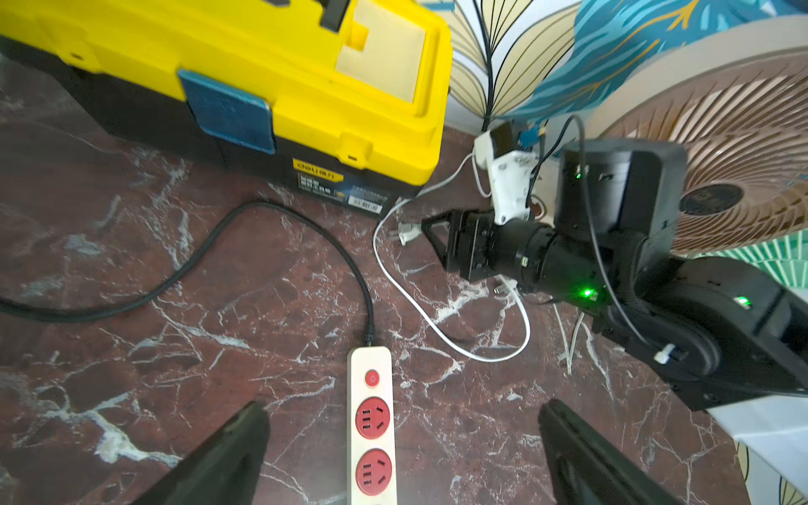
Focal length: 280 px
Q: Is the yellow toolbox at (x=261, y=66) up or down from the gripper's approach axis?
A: up
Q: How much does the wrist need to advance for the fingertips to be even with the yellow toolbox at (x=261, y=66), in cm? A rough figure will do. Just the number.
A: 18
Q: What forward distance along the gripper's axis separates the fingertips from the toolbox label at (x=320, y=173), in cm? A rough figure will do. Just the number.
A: 25
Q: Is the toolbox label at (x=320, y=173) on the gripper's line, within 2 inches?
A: no
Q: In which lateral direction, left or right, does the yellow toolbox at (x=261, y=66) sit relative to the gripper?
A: left
